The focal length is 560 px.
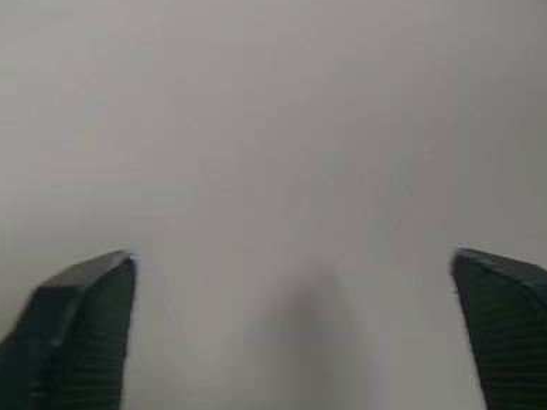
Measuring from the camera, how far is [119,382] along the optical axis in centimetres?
8.5

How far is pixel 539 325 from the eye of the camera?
0.074m

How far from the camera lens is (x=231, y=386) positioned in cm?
11.7

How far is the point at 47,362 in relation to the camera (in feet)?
0.201

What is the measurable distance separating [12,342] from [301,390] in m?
0.069

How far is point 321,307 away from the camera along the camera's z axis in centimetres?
13.1

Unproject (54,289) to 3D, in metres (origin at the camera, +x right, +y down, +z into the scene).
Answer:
(-0.030, 0.011, 0.074)

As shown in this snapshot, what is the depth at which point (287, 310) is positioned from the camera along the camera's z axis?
131 mm

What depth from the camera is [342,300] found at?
132 millimetres

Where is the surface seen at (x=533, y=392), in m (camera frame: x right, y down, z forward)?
(0.034, 0.025, 0.075)

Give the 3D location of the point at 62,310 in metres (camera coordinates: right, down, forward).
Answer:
(-0.027, 0.013, 0.069)

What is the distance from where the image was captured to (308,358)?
0.124 m

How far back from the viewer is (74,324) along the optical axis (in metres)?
0.068

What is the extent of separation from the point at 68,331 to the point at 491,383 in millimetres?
63
